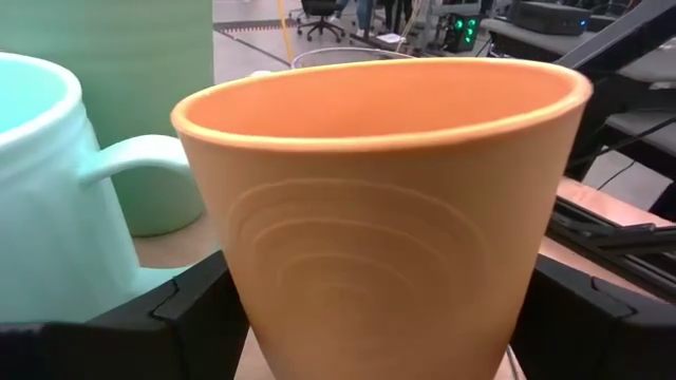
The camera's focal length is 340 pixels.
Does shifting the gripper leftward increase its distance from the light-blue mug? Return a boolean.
False
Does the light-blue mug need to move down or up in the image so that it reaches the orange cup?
up
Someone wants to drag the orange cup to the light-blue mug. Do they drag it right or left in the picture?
left
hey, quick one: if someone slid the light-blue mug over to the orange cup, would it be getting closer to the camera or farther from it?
closer
